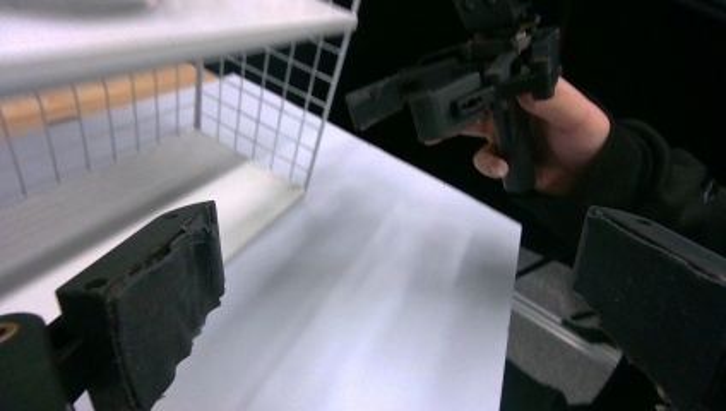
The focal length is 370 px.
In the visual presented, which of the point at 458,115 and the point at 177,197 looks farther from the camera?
the point at 177,197

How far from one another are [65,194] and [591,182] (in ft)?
1.38

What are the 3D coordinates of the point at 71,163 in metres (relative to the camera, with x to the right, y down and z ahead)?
(-0.261, -0.038, 0.329)

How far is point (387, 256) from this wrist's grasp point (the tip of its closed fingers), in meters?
0.28

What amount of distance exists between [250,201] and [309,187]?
86mm

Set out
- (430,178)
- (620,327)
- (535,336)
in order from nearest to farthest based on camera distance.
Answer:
(620,327), (430,178), (535,336)

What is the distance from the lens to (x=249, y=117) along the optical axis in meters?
0.50

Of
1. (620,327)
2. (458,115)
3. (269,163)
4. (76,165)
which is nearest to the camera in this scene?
(620,327)

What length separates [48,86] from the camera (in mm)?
123

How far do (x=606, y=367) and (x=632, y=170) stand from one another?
1190 mm

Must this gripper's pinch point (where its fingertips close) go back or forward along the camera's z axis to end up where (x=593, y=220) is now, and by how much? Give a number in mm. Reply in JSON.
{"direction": "back", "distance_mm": 29}

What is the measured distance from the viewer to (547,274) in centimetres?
145.6

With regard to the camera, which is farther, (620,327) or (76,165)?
(76,165)

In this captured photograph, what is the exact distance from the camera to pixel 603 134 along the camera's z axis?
27.6cm

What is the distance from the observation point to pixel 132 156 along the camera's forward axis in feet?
1.18

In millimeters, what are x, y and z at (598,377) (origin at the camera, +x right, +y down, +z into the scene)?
(722, 527, 1130)

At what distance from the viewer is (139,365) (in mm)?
63

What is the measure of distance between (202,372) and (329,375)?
0.09 meters

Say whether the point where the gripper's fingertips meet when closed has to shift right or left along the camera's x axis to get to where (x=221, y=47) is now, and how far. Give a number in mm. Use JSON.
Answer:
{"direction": "left", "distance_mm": 80}

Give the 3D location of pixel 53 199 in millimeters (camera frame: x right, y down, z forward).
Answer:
(-247, -5, 295)

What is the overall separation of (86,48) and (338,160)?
1.242 feet

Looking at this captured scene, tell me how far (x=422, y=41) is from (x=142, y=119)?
736 mm

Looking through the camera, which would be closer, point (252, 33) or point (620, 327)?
point (620, 327)

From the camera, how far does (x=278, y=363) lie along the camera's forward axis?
268 mm

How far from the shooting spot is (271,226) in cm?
36.8

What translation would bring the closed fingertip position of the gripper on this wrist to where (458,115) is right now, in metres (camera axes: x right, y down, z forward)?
(0.039, -0.054, 0.077)

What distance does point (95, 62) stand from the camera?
5.18 inches
